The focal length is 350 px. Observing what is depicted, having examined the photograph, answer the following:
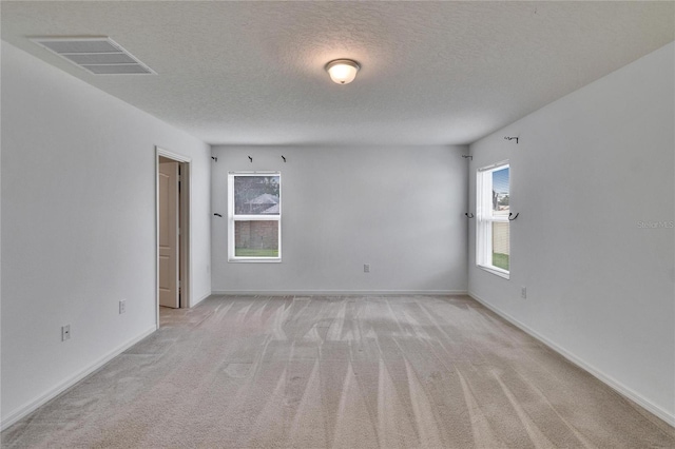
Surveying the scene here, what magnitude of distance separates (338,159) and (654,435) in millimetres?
4579

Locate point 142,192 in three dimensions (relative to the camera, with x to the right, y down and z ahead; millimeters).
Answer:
(-2067, -342, 3666)

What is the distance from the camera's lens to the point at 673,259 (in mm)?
2174

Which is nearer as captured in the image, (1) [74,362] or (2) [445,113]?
(1) [74,362]

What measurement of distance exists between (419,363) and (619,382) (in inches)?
57.2

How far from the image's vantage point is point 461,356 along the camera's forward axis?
3158 millimetres

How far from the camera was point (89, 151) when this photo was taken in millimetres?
2875

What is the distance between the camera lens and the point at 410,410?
7.50ft

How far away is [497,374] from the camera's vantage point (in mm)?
2801

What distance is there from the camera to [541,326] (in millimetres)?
3566

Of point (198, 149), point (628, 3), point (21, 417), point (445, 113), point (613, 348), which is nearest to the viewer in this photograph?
point (628, 3)

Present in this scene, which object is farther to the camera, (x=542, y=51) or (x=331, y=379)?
(x=331, y=379)

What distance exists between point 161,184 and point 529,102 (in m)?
4.64

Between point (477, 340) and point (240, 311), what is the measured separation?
2949mm

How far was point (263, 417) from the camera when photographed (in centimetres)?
222

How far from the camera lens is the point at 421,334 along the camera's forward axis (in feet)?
12.3

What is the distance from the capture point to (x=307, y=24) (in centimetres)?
195

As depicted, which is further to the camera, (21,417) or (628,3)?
(21,417)

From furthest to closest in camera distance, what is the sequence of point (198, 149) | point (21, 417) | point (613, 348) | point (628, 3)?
point (198, 149) → point (613, 348) → point (21, 417) → point (628, 3)

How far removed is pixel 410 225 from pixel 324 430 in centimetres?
390

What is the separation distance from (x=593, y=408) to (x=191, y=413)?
8.80ft

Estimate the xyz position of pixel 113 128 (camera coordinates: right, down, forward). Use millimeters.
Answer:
(-2071, -892, 3189)

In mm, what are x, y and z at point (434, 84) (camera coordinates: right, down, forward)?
(803, -1163, 2873)
